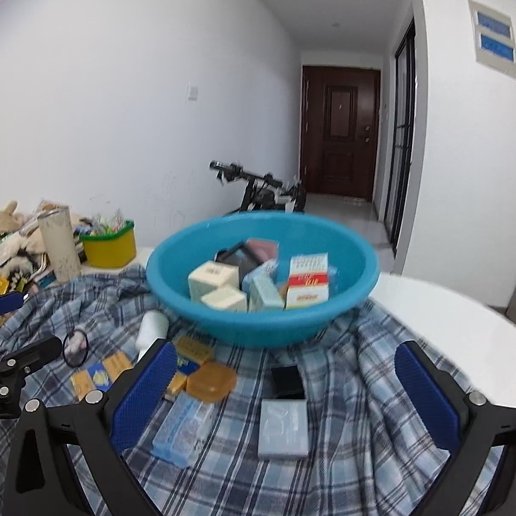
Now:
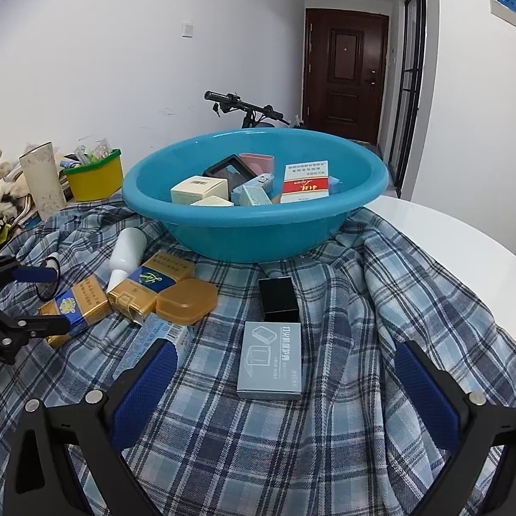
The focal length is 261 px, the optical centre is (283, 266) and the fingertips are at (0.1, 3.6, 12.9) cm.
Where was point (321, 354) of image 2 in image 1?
[323, 425]
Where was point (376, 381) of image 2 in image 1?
[366, 443]
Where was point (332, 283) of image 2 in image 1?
[331, 367]
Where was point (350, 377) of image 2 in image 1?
[346, 441]
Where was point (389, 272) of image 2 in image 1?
[378, 354]
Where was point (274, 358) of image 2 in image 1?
[286, 428]
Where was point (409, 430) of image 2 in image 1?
[393, 477]
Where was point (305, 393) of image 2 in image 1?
[310, 454]
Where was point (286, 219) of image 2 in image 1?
[294, 325]
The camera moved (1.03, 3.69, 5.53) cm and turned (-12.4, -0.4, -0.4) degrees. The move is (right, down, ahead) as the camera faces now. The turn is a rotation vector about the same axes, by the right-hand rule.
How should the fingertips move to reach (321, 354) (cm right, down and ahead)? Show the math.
In image 1: (323, 425)
Lens distortion: too large to triangulate
Depth: about 17.6 cm
Right of the camera: about 2.7 cm
Down from the camera: about 6.2 cm
Offset = (right, down, depth) - fingertips = (2.7, 6.2, 17.6) - (0.1, 3.6, 12.9) = (2.6, 2.6, 4.7) cm
If I closed now, would that point be between the fingertips? no
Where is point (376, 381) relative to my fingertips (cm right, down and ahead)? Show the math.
In image 1: (366, 443)
Lens distortion: too large to triangulate
Depth: about 16.9 cm
Right of the camera: about 6.8 cm
Down from the camera: about 8.4 cm
Offset = (right, down, depth) - fingertips = (6.8, 8.4, 16.9) - (0.1, 3.6, 12.9) = (6.7, 4.8, 4.0) cm
If I closed now, would that point be between the fingertips? no
